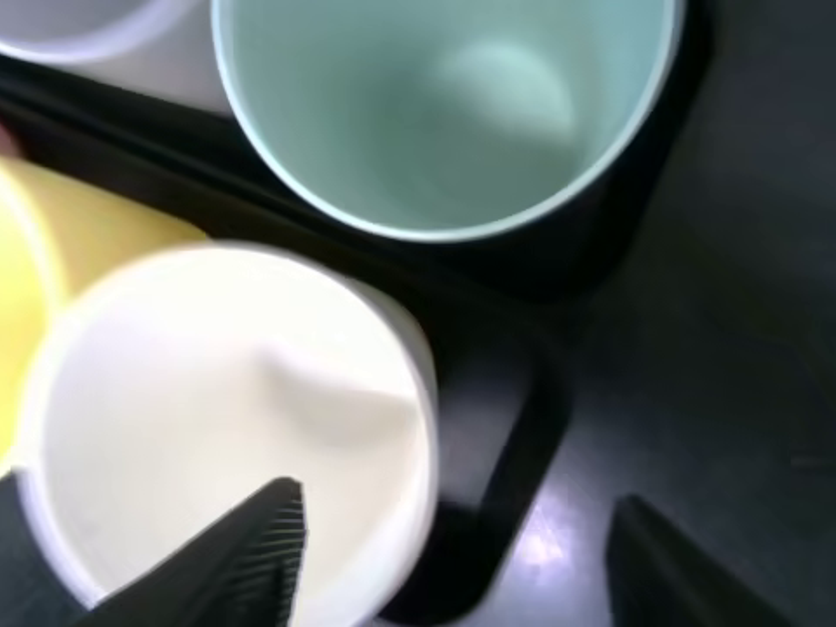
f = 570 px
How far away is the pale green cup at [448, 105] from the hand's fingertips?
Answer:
113mm
